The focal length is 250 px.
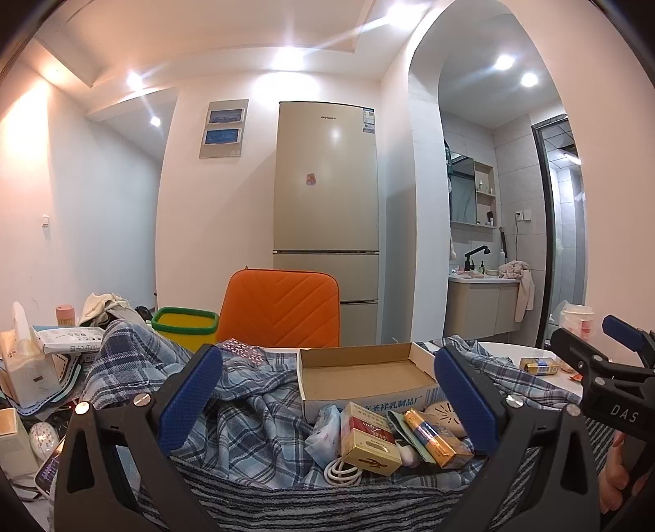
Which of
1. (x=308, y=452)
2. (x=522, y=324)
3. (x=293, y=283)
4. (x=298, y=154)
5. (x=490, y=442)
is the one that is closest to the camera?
(x=490, y=442)

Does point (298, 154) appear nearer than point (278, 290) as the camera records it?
No

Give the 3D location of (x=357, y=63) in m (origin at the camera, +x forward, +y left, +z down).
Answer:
(1.420, -0.237, -1.611)

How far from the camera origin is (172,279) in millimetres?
1539

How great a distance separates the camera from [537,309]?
146.0cm

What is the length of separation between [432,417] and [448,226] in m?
1.33

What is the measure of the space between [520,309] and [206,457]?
6.621 ft

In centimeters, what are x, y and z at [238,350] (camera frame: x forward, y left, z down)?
(45.9, 17.3, 15.3)

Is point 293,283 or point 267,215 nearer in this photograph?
point 293,283

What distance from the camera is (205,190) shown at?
152.5cm

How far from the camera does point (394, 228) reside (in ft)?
5.31

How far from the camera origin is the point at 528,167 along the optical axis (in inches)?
58.08

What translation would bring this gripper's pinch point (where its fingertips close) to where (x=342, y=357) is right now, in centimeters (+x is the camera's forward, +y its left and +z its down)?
(34.1, -3.2, 12.9)

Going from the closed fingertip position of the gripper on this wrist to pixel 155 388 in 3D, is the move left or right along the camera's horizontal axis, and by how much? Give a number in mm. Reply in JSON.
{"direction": "left", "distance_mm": 125}

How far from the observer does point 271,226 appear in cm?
161.3

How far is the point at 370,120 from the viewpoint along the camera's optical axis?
1.16m

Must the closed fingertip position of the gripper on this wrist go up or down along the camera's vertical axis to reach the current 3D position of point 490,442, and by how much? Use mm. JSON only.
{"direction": "down", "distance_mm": 18}

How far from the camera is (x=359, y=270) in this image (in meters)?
1.22

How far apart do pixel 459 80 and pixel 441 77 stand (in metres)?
0.15

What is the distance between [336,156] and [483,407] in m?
1.26

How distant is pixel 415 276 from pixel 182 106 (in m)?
2.12

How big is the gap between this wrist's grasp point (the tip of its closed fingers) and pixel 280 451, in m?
0.18

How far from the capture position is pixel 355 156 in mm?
1168

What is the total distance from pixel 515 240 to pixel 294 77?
228.0 cm

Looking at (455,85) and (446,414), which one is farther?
(455,85)

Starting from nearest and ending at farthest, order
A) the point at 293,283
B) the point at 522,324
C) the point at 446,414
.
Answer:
1. the point at 446,414
2. the point at 293,283
3. the point at 522,324

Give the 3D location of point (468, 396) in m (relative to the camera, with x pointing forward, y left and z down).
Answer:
(0.072, -0.051, 0.044)
